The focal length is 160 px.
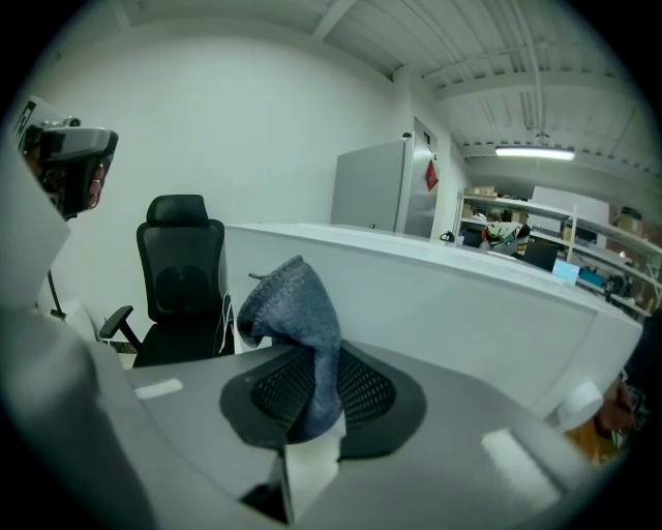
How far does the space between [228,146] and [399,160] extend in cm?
99.0

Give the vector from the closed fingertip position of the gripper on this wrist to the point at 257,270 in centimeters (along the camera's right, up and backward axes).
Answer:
(-7.0, 4.5, -4.9)

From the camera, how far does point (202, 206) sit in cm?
68.3

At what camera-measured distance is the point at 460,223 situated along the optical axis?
2.329 meters

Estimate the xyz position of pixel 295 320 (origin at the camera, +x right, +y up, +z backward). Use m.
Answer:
(-0.020, -0.033, -0.086)

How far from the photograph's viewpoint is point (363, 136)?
1113mm

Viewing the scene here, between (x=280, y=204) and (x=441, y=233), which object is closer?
(x=280, y=204)

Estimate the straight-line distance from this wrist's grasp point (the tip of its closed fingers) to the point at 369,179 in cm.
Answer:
89.9

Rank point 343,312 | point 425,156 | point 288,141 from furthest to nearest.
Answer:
point 288,141 > point 425,156 > point 343,312

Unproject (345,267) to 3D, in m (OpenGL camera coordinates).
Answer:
(0.010, -0.003, -0.096)

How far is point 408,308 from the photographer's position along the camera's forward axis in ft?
0.263

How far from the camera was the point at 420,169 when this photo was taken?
26.13 inches

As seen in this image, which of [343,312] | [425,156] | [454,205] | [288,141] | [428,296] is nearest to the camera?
[428,296]

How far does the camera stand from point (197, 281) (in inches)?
28.87

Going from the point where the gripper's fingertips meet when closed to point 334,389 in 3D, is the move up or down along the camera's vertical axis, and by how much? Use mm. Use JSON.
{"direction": "down", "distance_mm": 38}

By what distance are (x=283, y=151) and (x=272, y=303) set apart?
3.739 feet

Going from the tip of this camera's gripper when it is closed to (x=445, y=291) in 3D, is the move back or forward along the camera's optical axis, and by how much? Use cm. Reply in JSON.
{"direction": "back", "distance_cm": 3.8}

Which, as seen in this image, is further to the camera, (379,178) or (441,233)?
(441,233)

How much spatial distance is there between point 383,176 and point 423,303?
0.848 meters

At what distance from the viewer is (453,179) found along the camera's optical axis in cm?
203.7

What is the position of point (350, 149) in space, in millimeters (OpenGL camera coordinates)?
(162, 920, -1099)

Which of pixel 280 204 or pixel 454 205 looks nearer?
pixel 280 204

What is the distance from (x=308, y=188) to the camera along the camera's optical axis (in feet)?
3.439

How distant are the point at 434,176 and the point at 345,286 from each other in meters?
1.017

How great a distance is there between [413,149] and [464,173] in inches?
123.63

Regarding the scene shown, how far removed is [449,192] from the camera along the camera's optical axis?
6.583 ft

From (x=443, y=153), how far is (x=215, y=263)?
246.7 cm
